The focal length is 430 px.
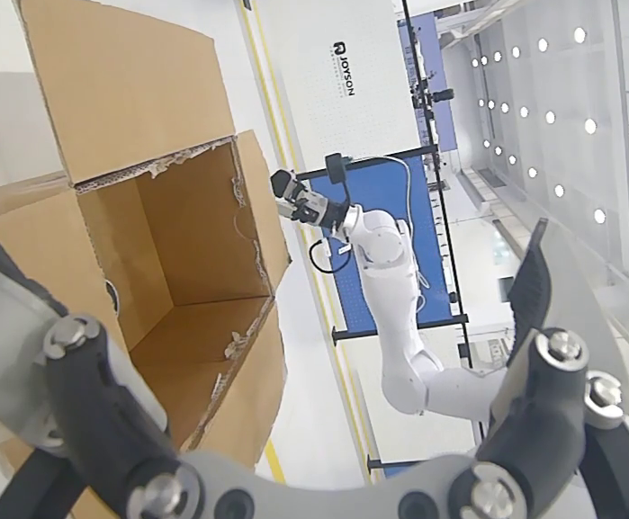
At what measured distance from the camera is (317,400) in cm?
331.6

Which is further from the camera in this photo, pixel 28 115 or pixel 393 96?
pixel 393 96

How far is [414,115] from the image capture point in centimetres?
298.5

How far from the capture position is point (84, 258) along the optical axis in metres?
0.285

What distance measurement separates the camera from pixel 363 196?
10.825 ft

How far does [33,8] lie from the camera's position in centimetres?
23.3

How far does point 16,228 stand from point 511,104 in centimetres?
789.4

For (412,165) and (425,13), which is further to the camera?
(425,13)

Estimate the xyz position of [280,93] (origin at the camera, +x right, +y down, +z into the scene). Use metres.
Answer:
(-0.255, -1.225, 3.079)

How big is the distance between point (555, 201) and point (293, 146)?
17.529 feet

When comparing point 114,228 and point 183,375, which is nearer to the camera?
point 183,375

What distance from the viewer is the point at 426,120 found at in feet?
10.058

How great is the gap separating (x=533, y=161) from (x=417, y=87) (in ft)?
16.485

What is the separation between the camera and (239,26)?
9.149ft

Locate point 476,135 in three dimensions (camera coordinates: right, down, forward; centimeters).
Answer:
(281.4, -214.0, 718.2)

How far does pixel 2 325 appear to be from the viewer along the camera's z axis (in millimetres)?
89

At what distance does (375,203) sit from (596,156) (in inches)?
167.46

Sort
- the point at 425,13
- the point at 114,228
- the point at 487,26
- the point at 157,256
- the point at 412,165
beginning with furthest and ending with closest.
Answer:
1. the point at 487,26
2. the point at 425,13
3. the point at 412,165
4. the point at 157,256
5. the point at 114,228

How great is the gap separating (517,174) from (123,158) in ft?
26.054

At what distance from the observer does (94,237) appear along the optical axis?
493 mm

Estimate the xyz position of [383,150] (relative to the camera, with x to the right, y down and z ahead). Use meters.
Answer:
(0.513, -0.803, 3.116)

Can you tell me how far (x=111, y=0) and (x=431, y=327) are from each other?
3255 millimetres

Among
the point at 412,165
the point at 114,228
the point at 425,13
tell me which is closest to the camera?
the point at 114,228
